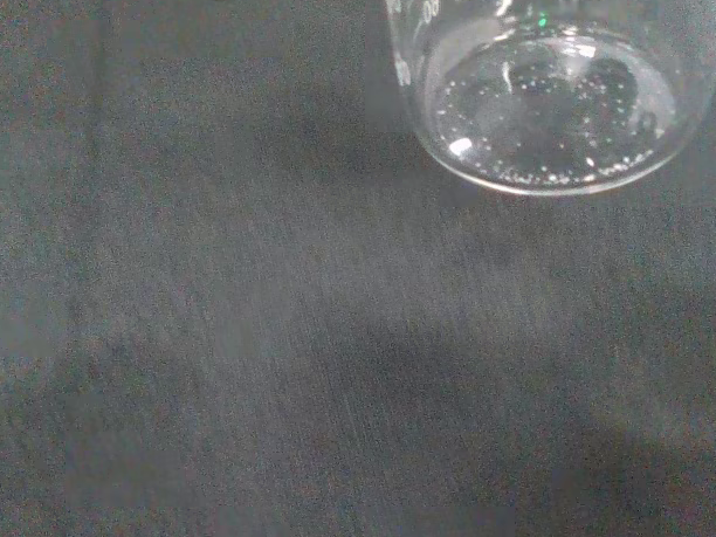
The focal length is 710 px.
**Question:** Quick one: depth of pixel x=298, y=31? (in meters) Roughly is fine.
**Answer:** 0.24 m

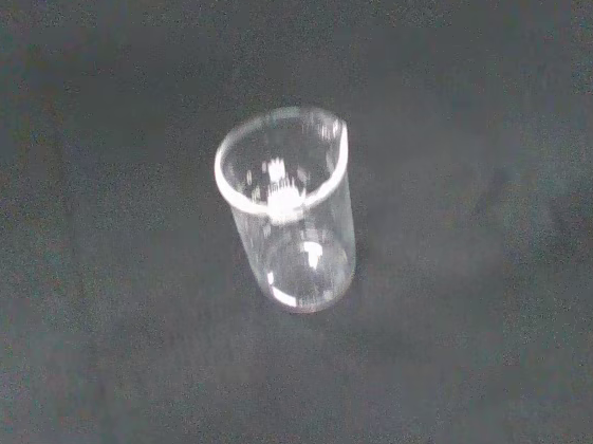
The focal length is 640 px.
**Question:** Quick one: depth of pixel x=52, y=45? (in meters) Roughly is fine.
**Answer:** 0.47 m

